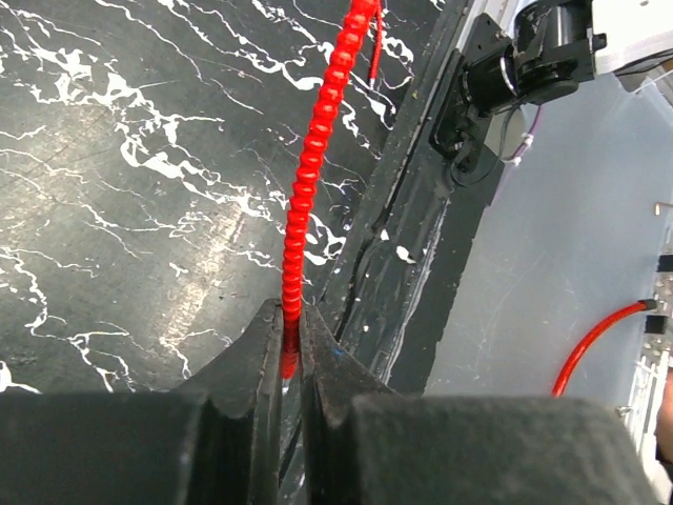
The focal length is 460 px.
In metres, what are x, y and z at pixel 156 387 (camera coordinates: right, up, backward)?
(-0.141, -0.106, -0.342)

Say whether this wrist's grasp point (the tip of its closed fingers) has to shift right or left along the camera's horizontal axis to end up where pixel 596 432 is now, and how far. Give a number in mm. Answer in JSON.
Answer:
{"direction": "right", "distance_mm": 34}

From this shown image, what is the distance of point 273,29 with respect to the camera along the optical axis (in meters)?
0.422

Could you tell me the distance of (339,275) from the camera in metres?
0.445

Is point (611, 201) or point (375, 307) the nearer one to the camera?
point (375, 307)

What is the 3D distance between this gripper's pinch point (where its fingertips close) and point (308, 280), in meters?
0.274

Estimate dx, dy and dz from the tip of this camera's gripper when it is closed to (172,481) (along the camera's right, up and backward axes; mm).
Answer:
(4, 4, 119)

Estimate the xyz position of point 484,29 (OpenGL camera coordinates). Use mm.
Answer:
(180, 273, -575)

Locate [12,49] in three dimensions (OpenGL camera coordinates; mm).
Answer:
(-232, 145, -304)

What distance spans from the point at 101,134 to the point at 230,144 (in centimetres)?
10.5

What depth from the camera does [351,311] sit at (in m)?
0.450

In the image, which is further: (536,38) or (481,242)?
(481,242)

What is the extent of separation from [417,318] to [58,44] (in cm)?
40.6

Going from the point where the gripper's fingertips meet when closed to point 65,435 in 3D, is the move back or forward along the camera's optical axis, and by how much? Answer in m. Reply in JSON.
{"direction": "back", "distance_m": 0.118}

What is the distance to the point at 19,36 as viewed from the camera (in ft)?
1.010

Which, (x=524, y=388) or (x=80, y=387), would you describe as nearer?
(x=80, y=387)

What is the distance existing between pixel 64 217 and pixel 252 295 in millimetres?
160

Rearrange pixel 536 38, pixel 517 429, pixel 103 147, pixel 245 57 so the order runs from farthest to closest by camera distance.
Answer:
1. pixel 536 38
2. pixel 245 57
3. pixel 103 147
4. pixel 517 429

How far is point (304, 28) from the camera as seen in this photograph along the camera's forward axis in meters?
0.441

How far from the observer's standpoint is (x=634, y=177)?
752 millimetres

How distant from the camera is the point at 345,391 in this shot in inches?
3.05

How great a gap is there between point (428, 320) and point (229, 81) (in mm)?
312

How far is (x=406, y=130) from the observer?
1.653 feet

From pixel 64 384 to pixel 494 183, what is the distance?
0.500 meters

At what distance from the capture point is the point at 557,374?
2.010 feet

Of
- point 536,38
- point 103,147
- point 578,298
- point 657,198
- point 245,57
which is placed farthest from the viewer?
point 657,198

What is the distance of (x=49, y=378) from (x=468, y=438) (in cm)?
35.2
